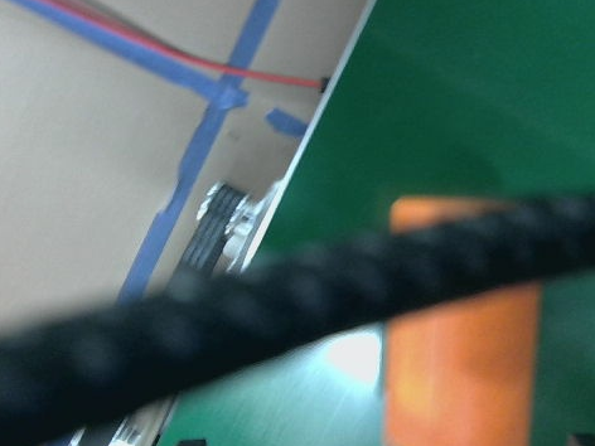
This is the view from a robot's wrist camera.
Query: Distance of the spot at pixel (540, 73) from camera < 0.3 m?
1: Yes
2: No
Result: 1: Yes
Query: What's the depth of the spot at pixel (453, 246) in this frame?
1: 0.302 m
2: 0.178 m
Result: 2: 0.178 m
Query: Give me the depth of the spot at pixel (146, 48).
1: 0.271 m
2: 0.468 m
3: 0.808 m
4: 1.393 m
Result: 1: 0.271 m
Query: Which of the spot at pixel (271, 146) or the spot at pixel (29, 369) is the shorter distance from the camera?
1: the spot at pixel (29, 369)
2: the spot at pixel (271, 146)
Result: 1: the spot at pixel (29, 369)
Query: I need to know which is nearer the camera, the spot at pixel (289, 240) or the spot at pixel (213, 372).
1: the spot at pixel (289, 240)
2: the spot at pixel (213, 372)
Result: 2: the spot at pixel (213, 372)
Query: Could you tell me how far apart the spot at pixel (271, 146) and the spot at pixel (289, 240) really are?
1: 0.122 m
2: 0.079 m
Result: 2: 0.079 m
